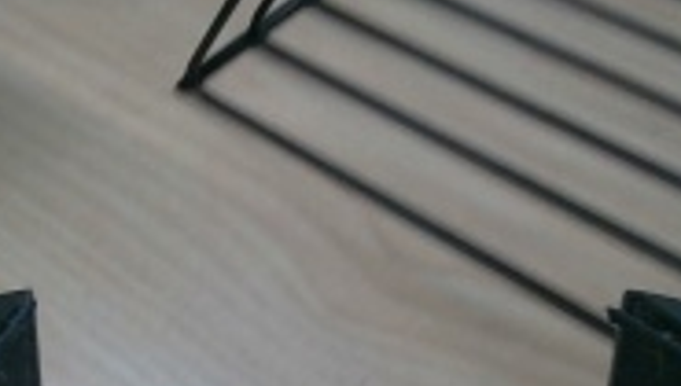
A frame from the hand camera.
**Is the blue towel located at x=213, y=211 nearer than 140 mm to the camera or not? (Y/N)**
No blue towel in view

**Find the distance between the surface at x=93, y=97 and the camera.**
About 248 mm

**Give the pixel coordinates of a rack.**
x=657, y=49

